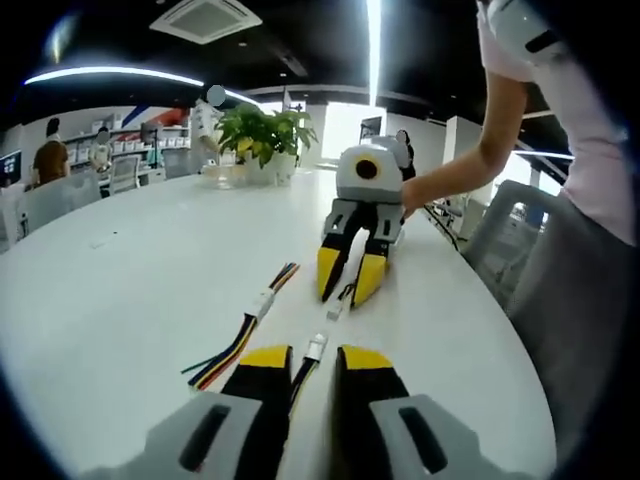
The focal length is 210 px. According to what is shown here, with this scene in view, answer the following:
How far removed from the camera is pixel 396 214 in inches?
8.69

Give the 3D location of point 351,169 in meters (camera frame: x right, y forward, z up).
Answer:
(0.033, 0.210, 0.082)

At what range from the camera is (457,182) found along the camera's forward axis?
286 millimetres

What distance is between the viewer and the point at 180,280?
0.571ft

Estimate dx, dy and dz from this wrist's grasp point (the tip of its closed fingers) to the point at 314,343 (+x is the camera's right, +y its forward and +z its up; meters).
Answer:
(-0.001, 0.003, -0.012)

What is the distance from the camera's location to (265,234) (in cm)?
30.0

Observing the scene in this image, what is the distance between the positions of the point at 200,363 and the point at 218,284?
0.292 feet

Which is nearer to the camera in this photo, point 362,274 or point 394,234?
point 362,274

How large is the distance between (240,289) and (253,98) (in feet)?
21.46

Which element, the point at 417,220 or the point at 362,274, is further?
the point at 417,220

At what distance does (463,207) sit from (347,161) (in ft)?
12.21

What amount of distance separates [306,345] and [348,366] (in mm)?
50

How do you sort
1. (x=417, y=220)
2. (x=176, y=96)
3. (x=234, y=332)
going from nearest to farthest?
1. (x=234, y=332)
2. (x=417, y=220)
3. (x=176, y=96)

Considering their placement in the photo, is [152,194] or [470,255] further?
[152,194]

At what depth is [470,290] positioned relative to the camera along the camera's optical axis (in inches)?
8.11

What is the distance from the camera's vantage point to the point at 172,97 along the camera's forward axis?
3325mm

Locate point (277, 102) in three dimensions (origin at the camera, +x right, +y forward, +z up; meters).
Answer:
(-1.183, 4.802, 4.060)

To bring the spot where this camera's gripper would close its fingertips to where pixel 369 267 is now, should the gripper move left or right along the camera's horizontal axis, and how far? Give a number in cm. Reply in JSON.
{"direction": "right", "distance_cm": 4.5}

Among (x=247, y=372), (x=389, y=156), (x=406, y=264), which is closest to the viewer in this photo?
(x=247, y=372)

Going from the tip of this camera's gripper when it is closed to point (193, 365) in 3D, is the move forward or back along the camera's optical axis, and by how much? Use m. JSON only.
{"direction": "back", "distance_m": 0.026}

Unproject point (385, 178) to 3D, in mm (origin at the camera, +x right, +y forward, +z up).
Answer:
(69, 206, 72)

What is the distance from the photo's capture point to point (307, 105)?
476.7 cm

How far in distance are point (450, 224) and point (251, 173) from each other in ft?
12.35

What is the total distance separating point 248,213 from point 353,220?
244 millimetres

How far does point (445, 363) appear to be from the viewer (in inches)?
4.50

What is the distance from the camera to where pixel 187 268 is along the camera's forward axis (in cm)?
19.4

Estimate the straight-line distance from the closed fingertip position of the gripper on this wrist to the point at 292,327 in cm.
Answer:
2.7
